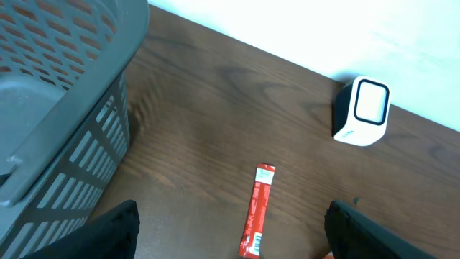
Which image direction, left or right, takes a centred tool toward the basket near x=70, y=39?
A) right
B) left
B
In a per-half count of items, which half's total, left or right, does the white barcode scanner add to?
A) left
B) right
B
